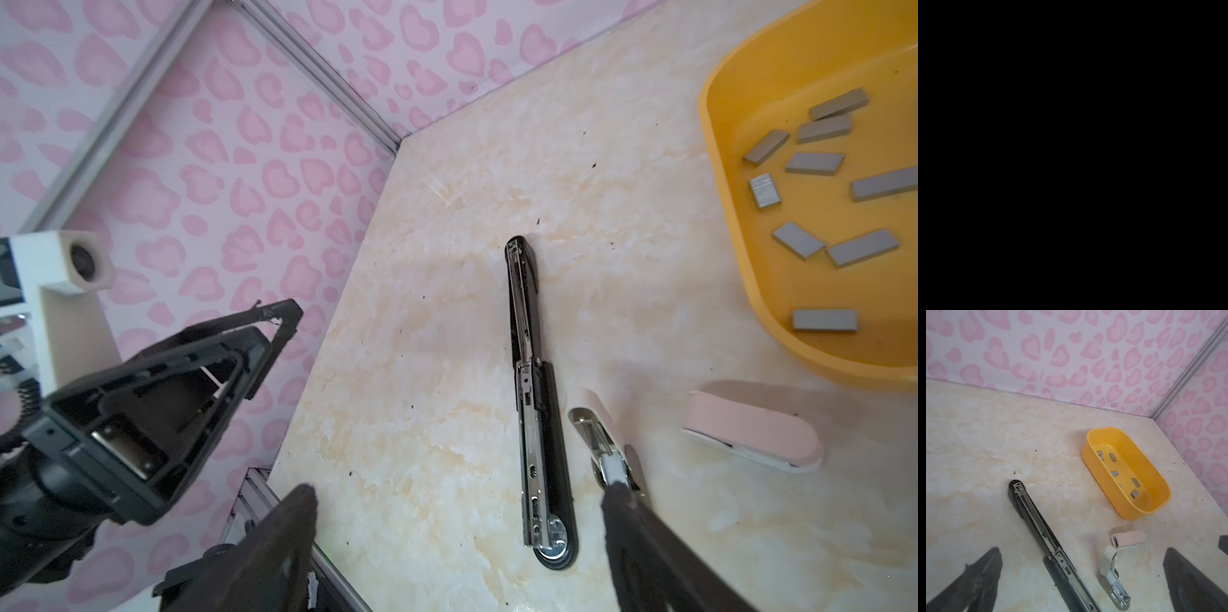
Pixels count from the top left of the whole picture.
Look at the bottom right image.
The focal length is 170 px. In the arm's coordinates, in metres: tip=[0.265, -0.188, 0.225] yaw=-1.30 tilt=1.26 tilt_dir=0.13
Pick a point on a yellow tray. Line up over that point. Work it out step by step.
Yellow tray: at (1130, 513)
Spot straight below the gripper: (1017, 605)
Gap right in the picture ≈ 0.197 m
Gap up in the picture ≈ 0.148 m
Picture right, in the arm's axes = (cos(yaw), sin(yaw)) = (cos(-1.30), sin(-1.30)) = (0.267, -0.964)
Picture up, in the arm's axes = (-sin(yaw), cos(yaw)) = (0.964, 0.267)
Move = gap right × picture right + gap up × picture up = 0.197 × (0.267, -0.964) + 0.148 × (0.964, 0.267) = (0.195, -0.150) m
Goal = tip + move = (0.265, -0.188) + (0.195, -0.150) = (0.460, -0.338) m
Distance to move = √(0.195² + (-0.150)²) = 0.246 m
Lined up to begin with (within 0.02 m)? 0.246 ≥ 0.02, so no
